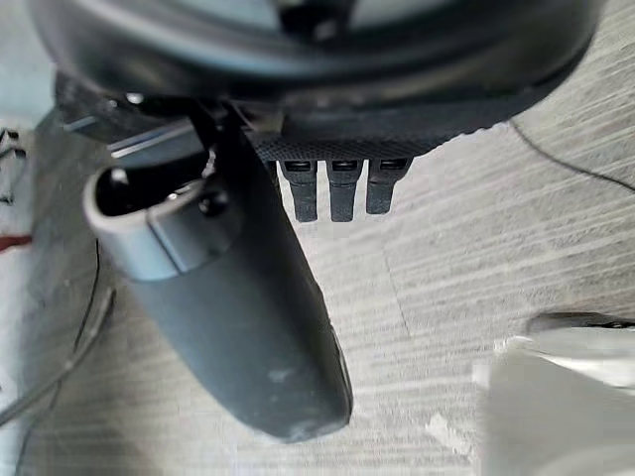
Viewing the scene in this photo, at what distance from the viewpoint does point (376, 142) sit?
0.264 feet

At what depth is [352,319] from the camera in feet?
2.155

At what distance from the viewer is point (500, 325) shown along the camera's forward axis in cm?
52.1

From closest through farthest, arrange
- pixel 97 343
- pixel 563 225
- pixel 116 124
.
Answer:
pixel 116 124
pixel 563 225
pixel 97 343

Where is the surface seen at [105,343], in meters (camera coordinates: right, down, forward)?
(-0.789, 0.370, 1.095)

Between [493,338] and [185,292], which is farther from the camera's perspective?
[493,338]

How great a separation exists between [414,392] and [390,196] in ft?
1.775

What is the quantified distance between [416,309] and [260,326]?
0.585 m

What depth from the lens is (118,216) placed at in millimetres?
46

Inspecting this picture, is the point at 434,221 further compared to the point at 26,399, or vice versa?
the point at 26,399

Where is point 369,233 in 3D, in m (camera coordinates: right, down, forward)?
(0.105, -0.019, 0.663)

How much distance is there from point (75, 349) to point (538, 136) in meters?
1.625

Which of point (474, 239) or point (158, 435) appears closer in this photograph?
point (474, 239)

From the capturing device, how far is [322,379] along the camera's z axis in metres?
0.073

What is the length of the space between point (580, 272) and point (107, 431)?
4.580 ft

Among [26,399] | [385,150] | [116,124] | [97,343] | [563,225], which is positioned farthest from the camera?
[97,343]

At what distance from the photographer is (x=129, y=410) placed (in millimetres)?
975

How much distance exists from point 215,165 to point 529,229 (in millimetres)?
604

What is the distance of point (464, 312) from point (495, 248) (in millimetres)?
130

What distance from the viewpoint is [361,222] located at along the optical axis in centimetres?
67.6

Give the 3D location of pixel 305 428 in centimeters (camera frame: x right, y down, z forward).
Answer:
(-0.4, 4.8, 7.7)

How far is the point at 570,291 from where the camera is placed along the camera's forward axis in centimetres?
48.2

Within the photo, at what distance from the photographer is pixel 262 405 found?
0.067 meters
